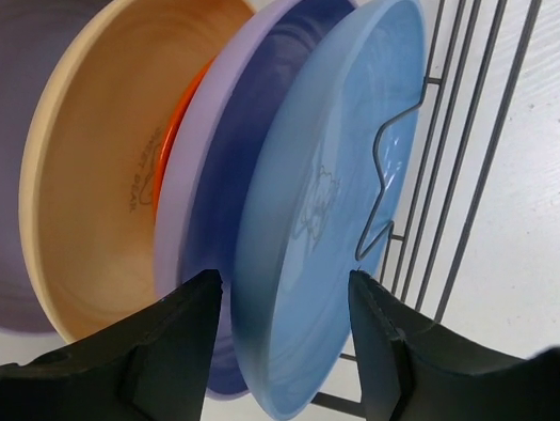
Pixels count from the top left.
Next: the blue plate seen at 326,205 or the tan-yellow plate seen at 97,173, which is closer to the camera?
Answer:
the tan-yellow plate
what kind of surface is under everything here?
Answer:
a plain whitish surface
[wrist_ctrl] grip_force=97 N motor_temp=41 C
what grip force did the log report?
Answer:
97 N
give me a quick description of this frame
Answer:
Dark gripper fingers are at a light blue dish standing in a wire rack beside purple, tan and orange dishes.
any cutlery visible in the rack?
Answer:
No, there's no cutlery in view.
